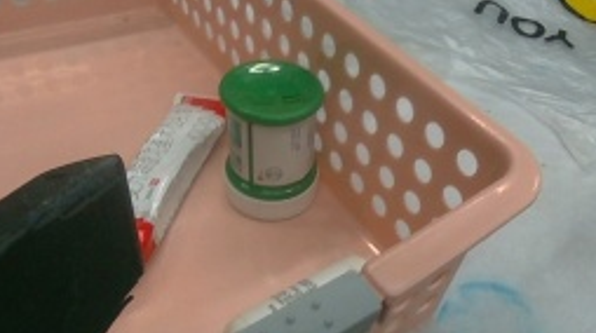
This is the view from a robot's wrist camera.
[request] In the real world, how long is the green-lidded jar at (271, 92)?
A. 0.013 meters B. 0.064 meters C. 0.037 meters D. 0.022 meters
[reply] B. 0.064 meters
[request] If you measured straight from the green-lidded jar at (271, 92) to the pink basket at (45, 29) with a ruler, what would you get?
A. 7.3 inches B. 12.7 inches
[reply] A. 7.3 inches
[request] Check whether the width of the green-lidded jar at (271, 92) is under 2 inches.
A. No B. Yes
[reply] B. Yes
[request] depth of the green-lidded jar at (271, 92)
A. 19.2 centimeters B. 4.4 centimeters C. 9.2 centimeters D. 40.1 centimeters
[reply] A. 19.2 centimeters
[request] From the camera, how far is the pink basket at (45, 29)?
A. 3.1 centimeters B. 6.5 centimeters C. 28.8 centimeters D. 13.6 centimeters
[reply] C. 28.8 centimeters
